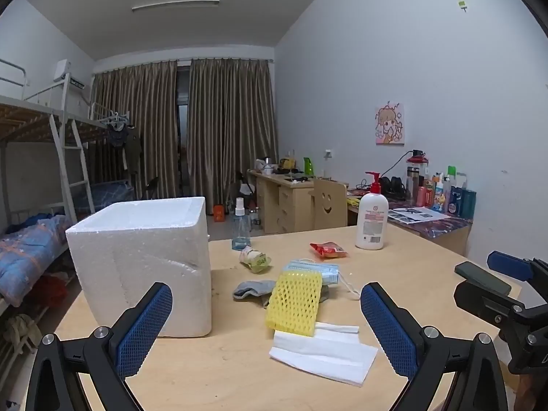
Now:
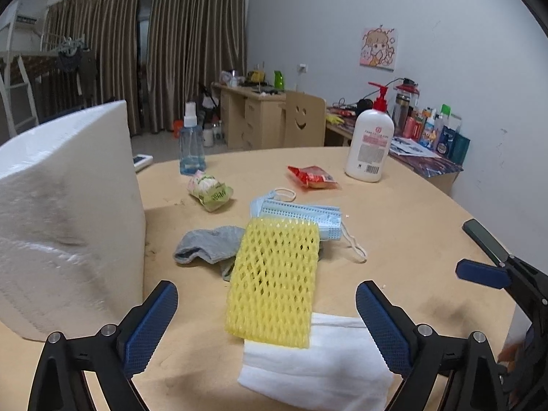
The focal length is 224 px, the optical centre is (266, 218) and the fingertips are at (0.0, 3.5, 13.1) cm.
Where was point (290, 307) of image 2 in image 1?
[302, 314]
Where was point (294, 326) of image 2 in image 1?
[304, 324]
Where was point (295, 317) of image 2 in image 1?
[305, 319]
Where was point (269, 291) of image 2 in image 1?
[290, 306]
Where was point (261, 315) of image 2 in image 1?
[285, 317]
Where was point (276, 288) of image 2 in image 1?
[294, 305]
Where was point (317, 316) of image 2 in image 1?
[321, 324]
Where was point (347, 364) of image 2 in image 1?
[339, 349]
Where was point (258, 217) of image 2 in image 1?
[286, 271]
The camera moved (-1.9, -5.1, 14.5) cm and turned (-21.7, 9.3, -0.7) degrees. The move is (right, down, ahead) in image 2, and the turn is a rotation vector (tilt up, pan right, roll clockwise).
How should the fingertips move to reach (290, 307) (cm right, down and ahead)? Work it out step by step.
Same point in image 1: (302, 314)
Lens distortion: too large to triangulate
Depth: about 16.0 cm
Right of the camera: about 1.8 cm
Down from the camera: about 6.7 cm
From the fingertips = (right, down, depth) - fingertips = (1.8, 6.7, 16.0) - (0.0, 3.5, 13.1) = (1.8, 3.2, 2.9) cm
Between the fingers? no
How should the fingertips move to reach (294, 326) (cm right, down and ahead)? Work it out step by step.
Same point in image 1: (304, 324)
Lens distortion: small
With the camera's turn undone = (304, 324) rotated by (21.7, -9.3, 0.7) degrees = (264, 232)
Disparity in y = 232 - 326 = -94 px
Pixels from centre = 232 - 218 = 14 px
Depth = (focal length * move down - pixels from centre * move ahead) / disparity = (224 * (-5.1) - 14 * 14.5) / (-94) = (-1142.4 - 203) / (-94) = -1345.4 / (-94) = 14.3 cm
Right of the camera: about 2.0 cm
Down from the camera: about 7.6 cm
From the fingertips = (right, down, depth) - fingertips = (2.0, 7.6, 14.3) - (0.0, 3.5, 13.1) = (2.0, 4.1, 1.2) cm
Between the fingers? no
